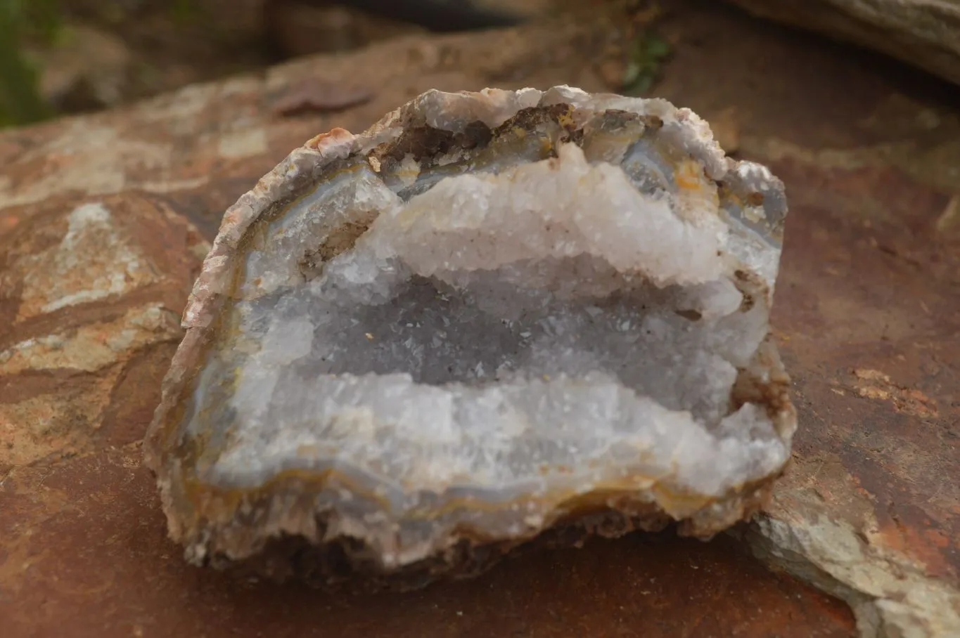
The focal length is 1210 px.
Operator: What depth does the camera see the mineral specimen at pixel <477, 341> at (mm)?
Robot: Around 189 millimeters
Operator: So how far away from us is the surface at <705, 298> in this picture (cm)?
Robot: Around 18.5 centimeters
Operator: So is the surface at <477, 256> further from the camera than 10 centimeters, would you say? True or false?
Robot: True
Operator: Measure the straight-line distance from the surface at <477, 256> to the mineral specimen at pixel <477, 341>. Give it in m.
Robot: Around 0.013 meters
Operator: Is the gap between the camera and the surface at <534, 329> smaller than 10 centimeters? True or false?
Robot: False
